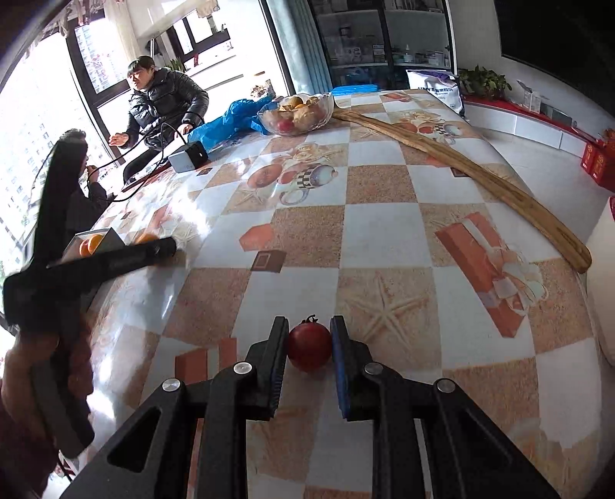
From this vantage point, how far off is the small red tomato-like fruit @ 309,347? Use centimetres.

10 centimetres.

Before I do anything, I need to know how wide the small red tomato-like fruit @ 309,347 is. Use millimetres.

About 23 millimetres, judging by the image.

